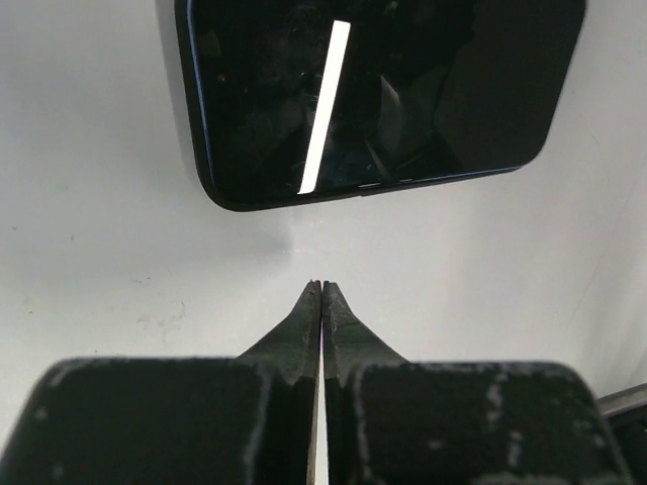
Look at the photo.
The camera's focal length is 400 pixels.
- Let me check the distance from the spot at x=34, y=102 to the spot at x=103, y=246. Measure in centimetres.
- 4.8 centimetres
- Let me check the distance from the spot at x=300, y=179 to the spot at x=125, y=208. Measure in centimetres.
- 6.2 centimetres
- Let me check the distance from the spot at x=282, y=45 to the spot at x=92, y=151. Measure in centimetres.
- 6.9 centimetres
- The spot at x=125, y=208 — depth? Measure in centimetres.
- 13.4 centimetres
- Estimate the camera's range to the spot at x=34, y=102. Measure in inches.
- 4.4 inches
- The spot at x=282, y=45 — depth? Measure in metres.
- 0.123 metres
